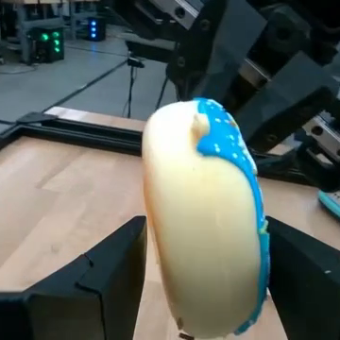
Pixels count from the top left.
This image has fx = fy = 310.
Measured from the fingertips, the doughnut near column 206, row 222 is 3.0 centimeters away.
